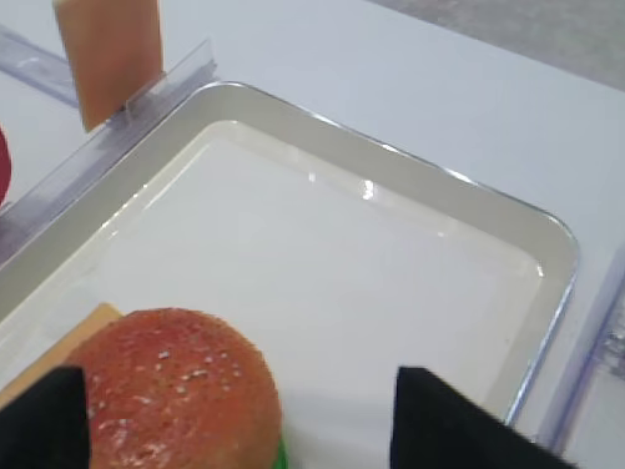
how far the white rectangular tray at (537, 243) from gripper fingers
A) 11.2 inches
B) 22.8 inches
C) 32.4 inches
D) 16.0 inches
A) 11.2 inches
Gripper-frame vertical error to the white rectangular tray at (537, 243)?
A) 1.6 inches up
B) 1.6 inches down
B) 1.6 inches down
